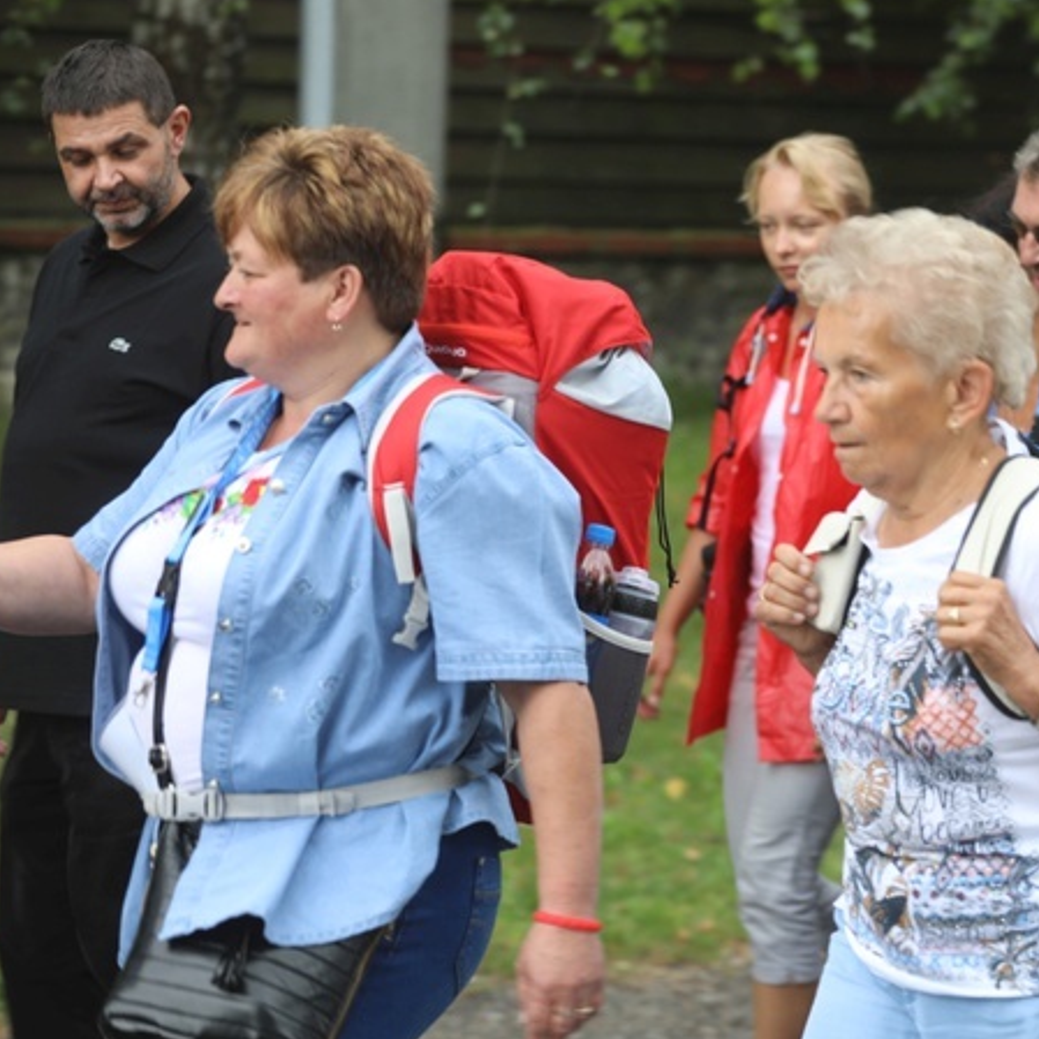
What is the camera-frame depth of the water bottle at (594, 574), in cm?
718.0
